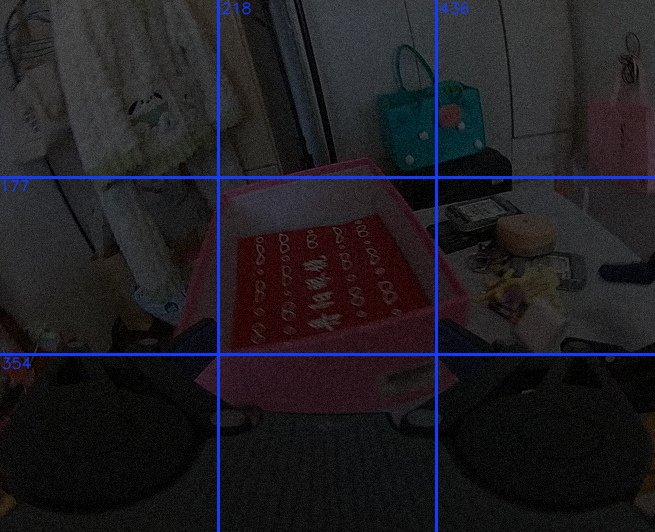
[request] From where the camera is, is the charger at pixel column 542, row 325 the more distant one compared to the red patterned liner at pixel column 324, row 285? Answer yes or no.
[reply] no
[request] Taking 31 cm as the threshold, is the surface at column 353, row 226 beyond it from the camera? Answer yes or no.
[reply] yes
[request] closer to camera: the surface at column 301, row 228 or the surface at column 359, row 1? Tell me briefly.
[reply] The surface at column 301, row 228, I think.
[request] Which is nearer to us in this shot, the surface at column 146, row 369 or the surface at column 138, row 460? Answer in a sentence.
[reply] The surface at column 138, row 460 is closer to the camera.
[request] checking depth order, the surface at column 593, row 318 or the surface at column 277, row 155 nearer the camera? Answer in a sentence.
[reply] The surface at column 593, row 318 is in front.
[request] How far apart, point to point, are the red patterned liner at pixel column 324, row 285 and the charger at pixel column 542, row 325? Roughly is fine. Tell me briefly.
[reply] Around 23 cm, point to point.
